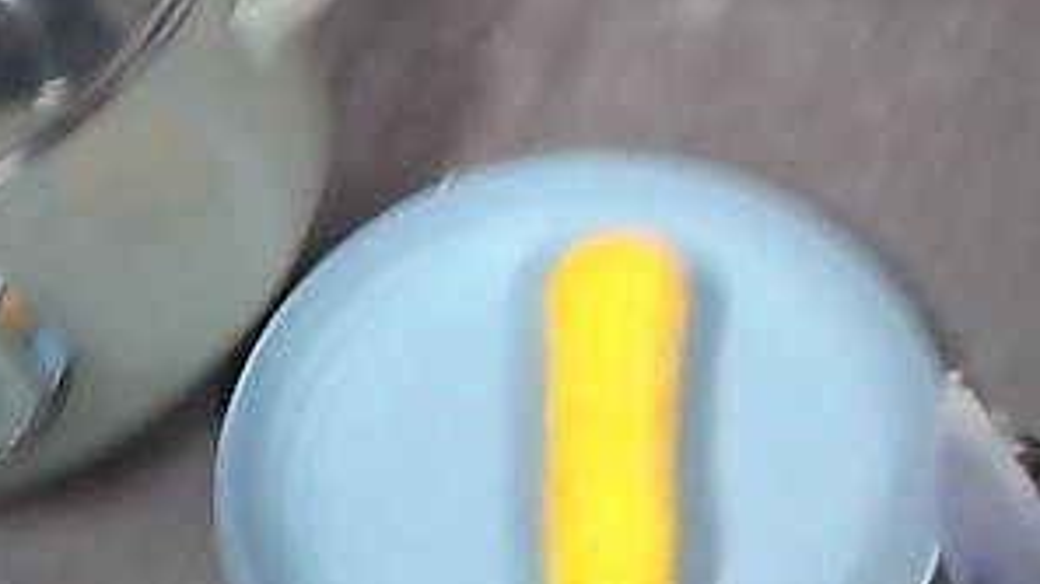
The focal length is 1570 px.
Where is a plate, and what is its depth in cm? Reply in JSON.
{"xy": [386, 424], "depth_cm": 46.7}
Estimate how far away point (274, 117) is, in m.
0.456
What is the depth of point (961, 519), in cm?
12.7
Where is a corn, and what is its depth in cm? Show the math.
Position in the image: (621, 281)
Endpoints: (548, 458), (674, 460)
Apparent span = √((674 − 548)² + (460 − 458)²) = 126 px
True span ≈ 3.3 cm
Distance = focal length × true span ÷ apparent span = 1570 × 3.3 ÷ 126 = 41.1 cm
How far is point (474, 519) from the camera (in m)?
0.442
